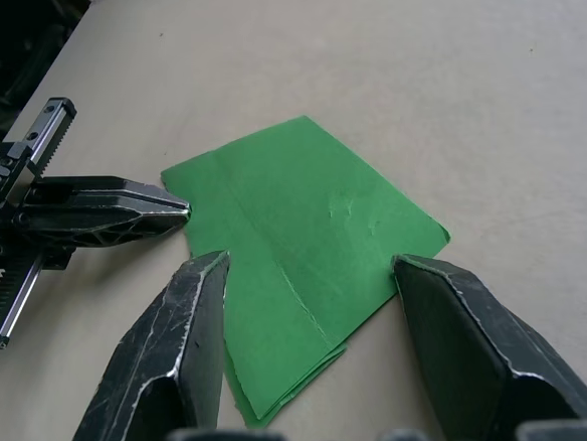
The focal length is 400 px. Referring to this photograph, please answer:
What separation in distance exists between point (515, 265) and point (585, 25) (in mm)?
83

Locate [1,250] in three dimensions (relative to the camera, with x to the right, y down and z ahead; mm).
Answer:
(-126, 13, 166)

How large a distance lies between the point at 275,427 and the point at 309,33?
0.591ft

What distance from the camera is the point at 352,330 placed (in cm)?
10.5

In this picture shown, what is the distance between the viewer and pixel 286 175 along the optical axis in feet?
0.493

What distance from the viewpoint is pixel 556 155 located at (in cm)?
10.7

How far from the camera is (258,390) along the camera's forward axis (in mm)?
106

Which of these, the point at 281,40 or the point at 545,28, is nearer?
the point at 545,28

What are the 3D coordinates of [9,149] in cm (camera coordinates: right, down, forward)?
(-12.1, -3.0, 16.3)

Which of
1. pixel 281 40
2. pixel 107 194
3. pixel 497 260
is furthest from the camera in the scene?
pixel 281 40

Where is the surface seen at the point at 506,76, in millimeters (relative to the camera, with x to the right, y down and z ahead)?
(69, -47, 126)

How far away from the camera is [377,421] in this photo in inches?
3.61

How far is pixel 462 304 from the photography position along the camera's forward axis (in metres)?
0.070

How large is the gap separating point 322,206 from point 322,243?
0.014 m

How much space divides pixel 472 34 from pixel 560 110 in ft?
0.159

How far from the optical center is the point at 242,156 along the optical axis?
17.3cm

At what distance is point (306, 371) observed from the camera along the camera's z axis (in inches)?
4.07

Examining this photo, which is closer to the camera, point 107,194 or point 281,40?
point 107,194

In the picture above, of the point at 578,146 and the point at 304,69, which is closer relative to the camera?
the point at 578,146

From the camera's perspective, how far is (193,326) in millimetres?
67

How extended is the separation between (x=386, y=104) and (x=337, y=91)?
27 millimetres

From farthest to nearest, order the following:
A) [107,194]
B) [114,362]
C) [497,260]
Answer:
[107,194], [497,260], [114,362]

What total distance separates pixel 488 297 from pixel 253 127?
0.137 metres
